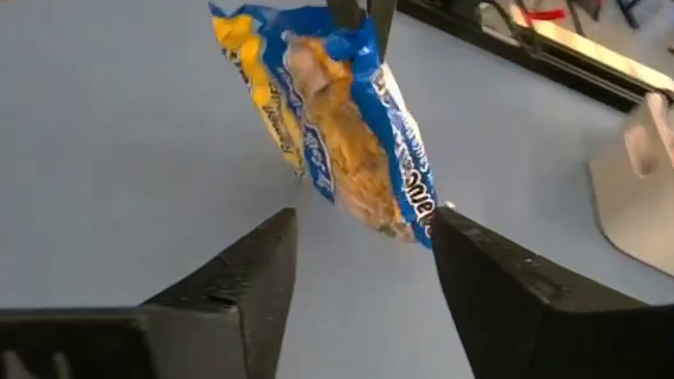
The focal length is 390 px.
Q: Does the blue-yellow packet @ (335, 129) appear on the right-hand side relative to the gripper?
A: nope
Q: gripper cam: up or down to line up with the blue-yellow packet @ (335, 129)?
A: up
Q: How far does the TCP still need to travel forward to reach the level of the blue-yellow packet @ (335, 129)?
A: 4.2 centimetres
